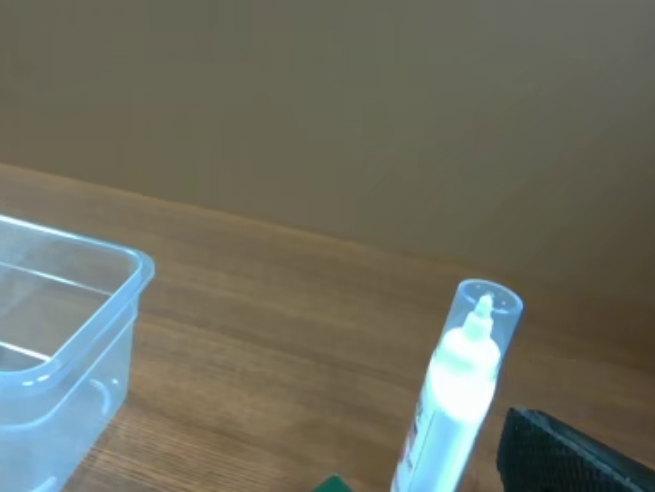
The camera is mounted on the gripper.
(1) Give me the side offset to the container near <33, 379>, measured from the fingertips.
A) 9.0 centimeters to the right
B) 9.0 centimeters to the left
Solution: B
(2) In the approach direction, what's the distance between the fingertips and the container near <33, 379>?
A) 24.3 centimeters
B) 115.1 centimeters
C) 52.9 centimeters
D) 11.2 centimeters
Solution: D
